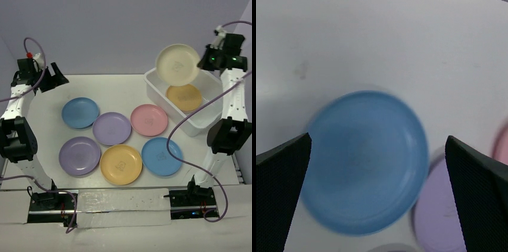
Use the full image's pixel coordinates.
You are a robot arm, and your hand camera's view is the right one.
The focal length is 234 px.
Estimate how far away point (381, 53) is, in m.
0.357
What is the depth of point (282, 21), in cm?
29.2
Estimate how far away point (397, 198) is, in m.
0.360
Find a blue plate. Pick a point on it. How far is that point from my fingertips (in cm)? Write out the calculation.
Where the fingertips would meet: pixel (377, 138), depth ≈ 14.9 cm
Blue plate: pixel (366, 162), depth ≈ 34.2 cm
Ahead = object depth − fingertip depth = 34.2 − 14.9 = 19.3 cm
Right of the fingertips ≈ -2.3 cm
Down from the fingertips ≈ 5.9 cm
Straight-line distance = √(ahead² + right² + down²) = √(19.3² + (-2.3)² + 5.9²) = 20.3 cm
